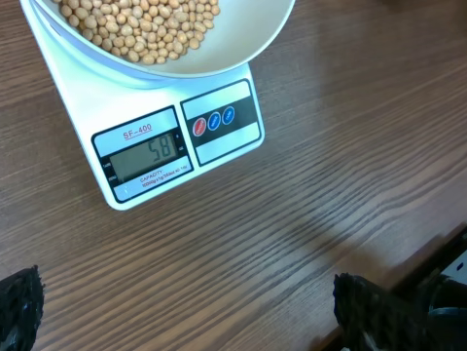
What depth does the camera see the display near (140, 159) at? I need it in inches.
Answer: 9.4 in
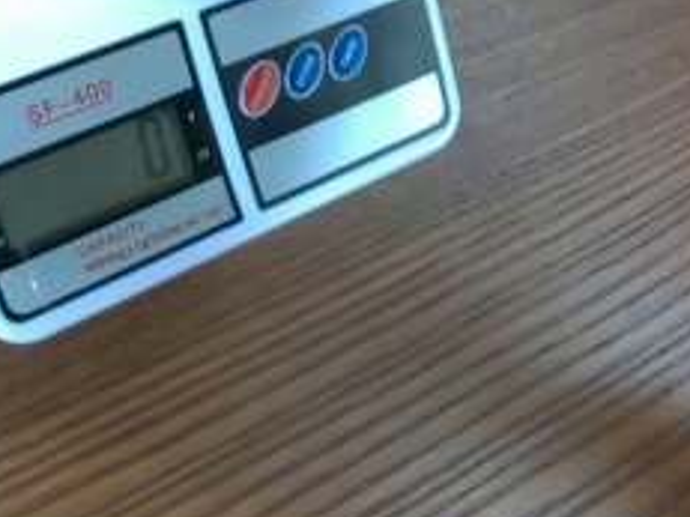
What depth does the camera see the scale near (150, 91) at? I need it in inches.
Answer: 9.6 in
